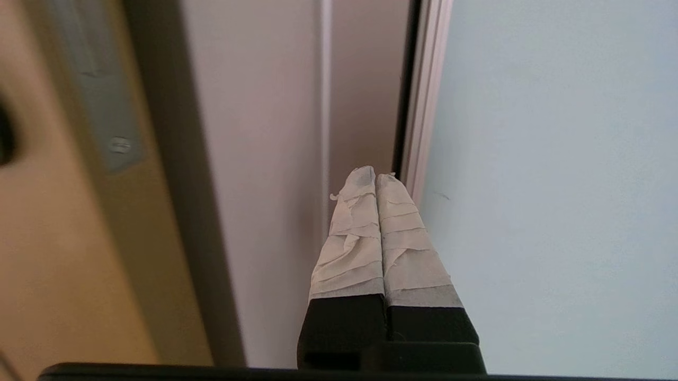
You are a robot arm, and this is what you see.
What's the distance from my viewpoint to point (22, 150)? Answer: 13.4cm
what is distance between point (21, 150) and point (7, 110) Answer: 1.6cm
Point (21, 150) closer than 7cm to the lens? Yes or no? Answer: No
